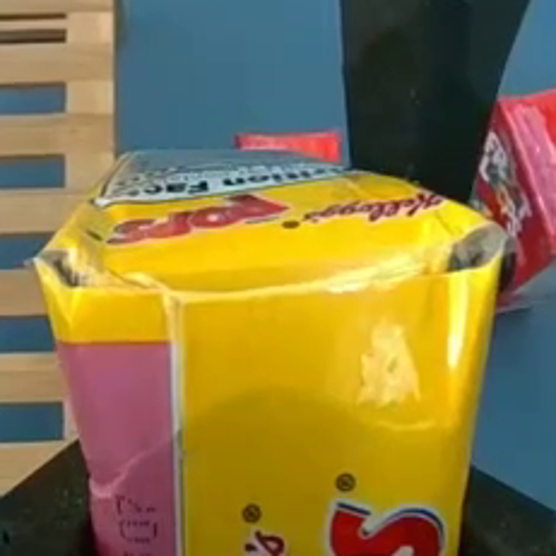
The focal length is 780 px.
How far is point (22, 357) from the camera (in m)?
0.239
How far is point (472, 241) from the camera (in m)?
0.069
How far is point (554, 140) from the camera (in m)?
0.308
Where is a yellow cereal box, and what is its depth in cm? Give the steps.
Location: (265, 427)
Opposite edges: (83, 445), (470, 445)
Size in the image = 470 - 83 = 387 px
Actual size: about 3.5 cm
Distance from the camera = focal length * actual size / size in the image = 780 * 3.5 / 387 = 7.1 cm
